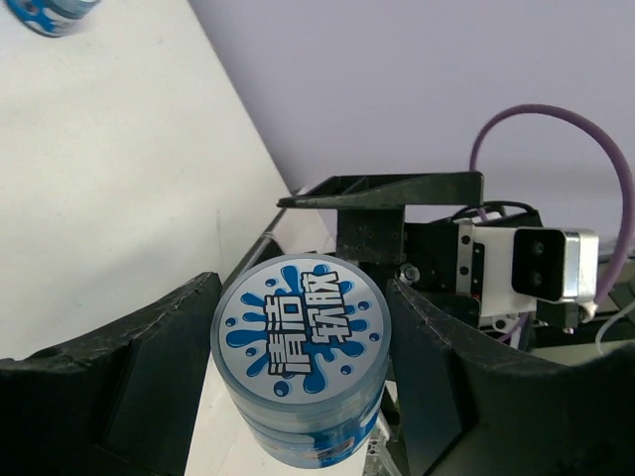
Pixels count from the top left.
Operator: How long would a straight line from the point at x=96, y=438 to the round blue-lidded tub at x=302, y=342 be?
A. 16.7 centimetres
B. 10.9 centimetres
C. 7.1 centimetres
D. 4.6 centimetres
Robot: C.
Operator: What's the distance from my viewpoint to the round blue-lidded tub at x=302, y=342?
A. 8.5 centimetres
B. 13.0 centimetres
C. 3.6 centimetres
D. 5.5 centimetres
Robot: B.
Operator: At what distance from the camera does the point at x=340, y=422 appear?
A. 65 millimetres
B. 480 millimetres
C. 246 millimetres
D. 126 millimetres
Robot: D.
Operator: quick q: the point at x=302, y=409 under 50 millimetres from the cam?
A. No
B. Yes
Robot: A.
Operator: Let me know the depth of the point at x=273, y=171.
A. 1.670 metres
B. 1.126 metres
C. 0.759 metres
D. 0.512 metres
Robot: C.
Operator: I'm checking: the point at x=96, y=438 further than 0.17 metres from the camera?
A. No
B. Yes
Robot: A.
